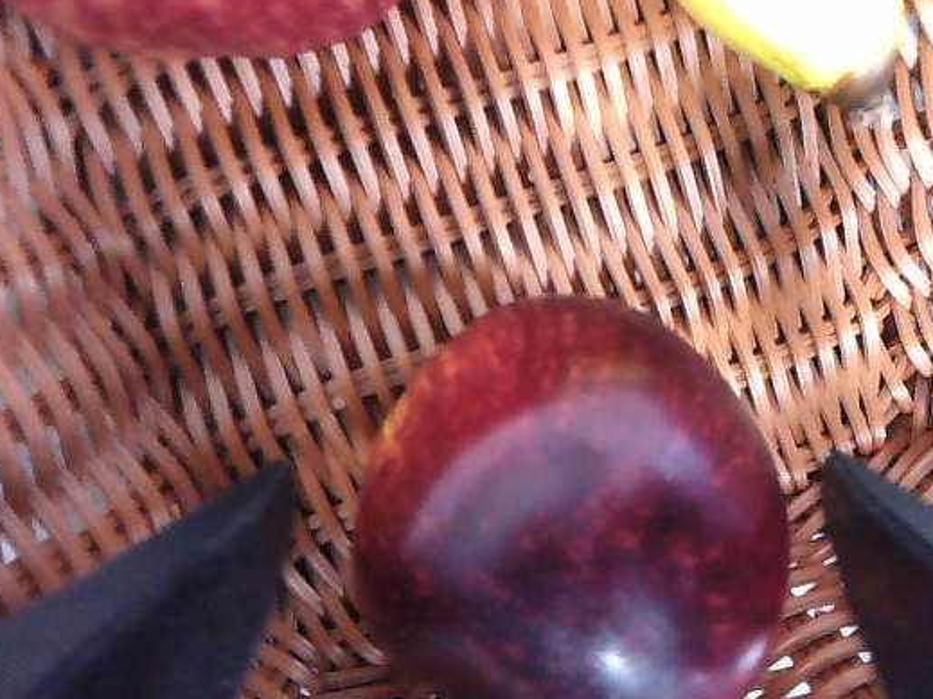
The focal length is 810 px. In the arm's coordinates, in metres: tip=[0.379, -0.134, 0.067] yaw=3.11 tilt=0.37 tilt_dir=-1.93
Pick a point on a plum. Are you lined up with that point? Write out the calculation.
Plum: pixel (574, 507)
Going straight down, the gripper lands at: (568, 479)
Gap right in the image ≈ -0.003 m
Gap up in the image ≈ 0.003 m
Image right, in the arm's axes = (cos(yaw), sin(yaw)) = (cos(3.11), sin(3.11)) = (-1.000, 0.032)
Image up, in the arm's axes = (-sin(yaw), cos(yaw)) = (-0.032, -1.000)
Move = gap right × image right + gap up × image up = -0.003 × (-1.000, 0.032) + 0.003 × (-0.032, -1.000) = (0.003, -0.003) m
Goal = tip + move = (0.379, -0.134) + (0.003, -0.003) = (0.382, -0.137) m
Length of the move = √(0.003² + (-0.003)²) = 0.004 m
Lined up (within 0.02 m)? 0.004 < 0.02, so yes
